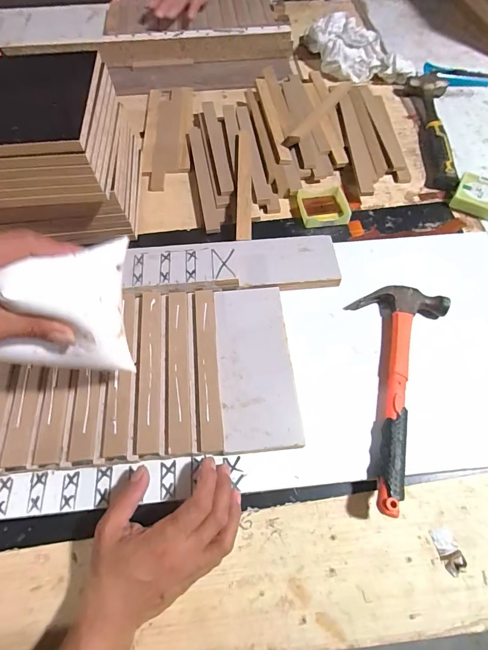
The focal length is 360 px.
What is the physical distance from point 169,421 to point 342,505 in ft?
0.627

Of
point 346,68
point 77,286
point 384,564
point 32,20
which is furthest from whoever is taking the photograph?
point 32,20

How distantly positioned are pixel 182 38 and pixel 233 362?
2.273 feet

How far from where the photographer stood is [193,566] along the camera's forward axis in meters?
0.303

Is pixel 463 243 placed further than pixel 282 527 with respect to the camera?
Yes

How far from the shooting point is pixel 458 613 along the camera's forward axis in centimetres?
31.4

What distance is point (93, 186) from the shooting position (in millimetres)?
413

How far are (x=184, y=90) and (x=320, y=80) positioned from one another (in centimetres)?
26.7

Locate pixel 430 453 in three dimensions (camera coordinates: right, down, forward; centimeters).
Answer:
(19.0, 13.1, 36.8)

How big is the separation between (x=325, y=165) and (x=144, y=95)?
1.257 feet

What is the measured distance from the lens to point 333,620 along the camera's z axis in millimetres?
313

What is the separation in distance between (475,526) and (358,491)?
114 mm

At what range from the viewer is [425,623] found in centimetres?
31.1

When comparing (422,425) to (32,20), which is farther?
(32,20)

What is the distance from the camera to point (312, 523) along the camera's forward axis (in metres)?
0.351

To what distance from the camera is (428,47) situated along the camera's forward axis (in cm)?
78.3

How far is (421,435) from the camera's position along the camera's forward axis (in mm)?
376

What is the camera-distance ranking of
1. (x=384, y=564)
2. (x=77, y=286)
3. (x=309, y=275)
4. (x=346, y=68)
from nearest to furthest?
(x=77, y=286)
(x=384, y=564)
(x=309, y=275)
(x=346, y=68)

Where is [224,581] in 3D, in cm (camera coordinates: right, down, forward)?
(-1.7, 23.4, 32.9)

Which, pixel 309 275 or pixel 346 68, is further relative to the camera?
pixel 346 68

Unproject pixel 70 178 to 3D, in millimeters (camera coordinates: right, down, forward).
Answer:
(-194, -164, 403)

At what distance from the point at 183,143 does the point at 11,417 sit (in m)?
0.491

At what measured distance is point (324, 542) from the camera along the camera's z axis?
13.52 inches
